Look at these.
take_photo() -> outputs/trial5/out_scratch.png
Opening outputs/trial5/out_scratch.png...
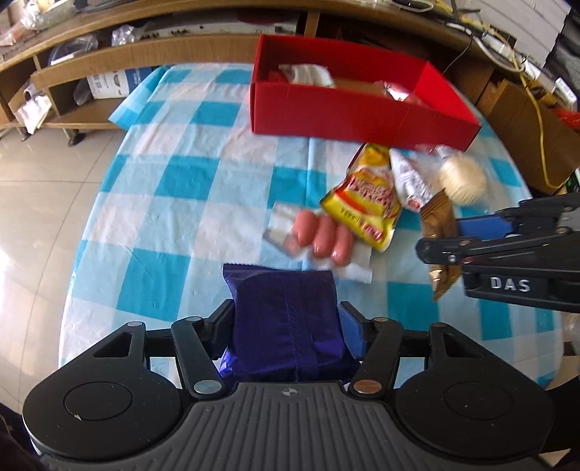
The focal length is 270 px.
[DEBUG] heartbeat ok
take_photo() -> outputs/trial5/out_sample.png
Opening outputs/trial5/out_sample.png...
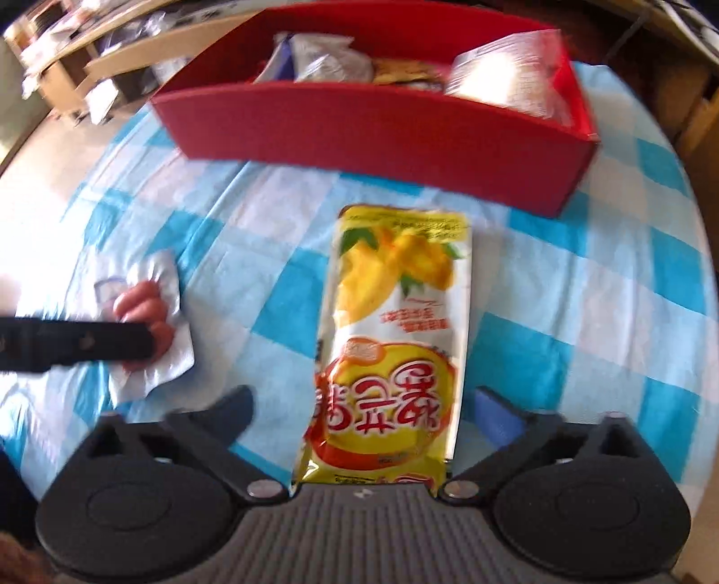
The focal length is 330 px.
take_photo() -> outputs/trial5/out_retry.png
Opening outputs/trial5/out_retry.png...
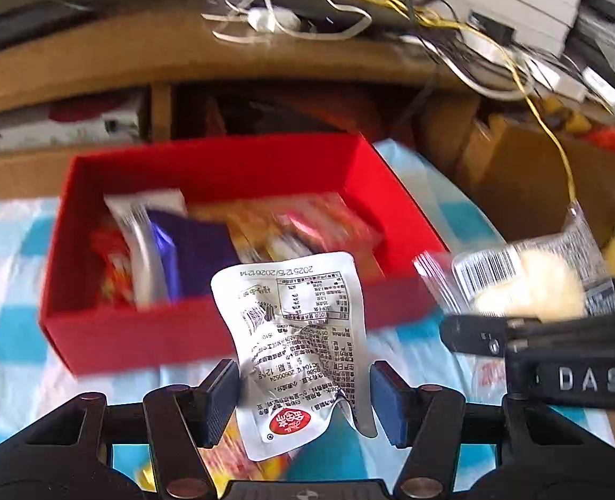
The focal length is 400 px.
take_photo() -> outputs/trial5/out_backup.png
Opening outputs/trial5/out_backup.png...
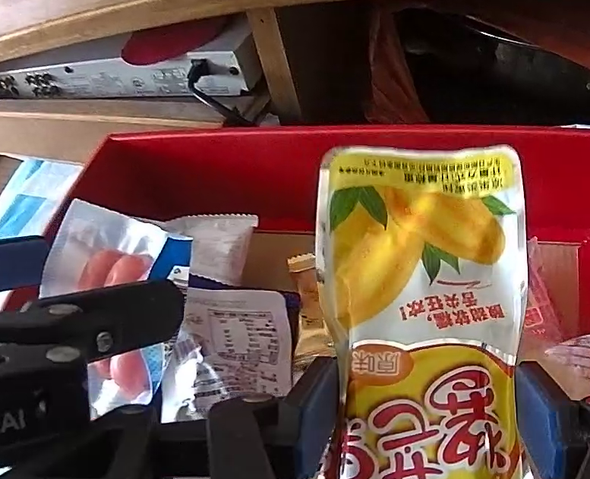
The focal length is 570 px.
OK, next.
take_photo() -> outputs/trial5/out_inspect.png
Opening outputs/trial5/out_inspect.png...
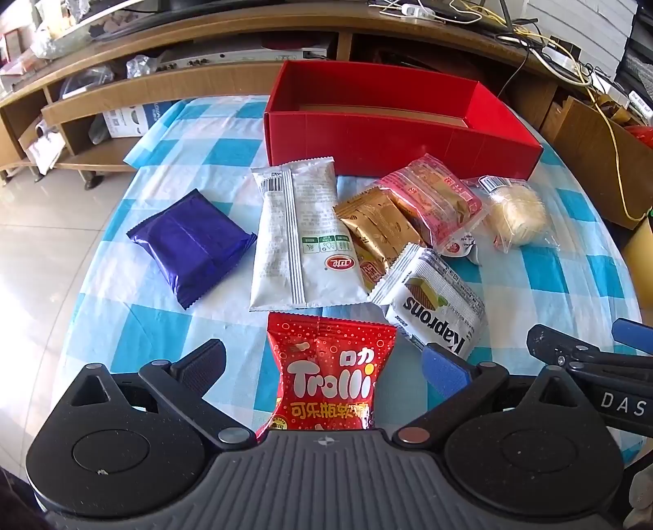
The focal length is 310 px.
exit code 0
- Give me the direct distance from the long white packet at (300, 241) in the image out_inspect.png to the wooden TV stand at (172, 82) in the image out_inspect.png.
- Approximately 42.9 cm
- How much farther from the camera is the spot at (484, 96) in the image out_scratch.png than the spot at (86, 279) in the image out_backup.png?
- 25.1 cm
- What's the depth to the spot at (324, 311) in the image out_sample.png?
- Approximately 16.1 cm
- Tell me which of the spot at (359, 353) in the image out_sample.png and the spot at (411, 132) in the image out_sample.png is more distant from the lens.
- The spot at (411, 132) in the image out_sample.png
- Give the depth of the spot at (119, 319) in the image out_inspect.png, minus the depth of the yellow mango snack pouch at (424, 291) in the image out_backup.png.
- 4.7 cm
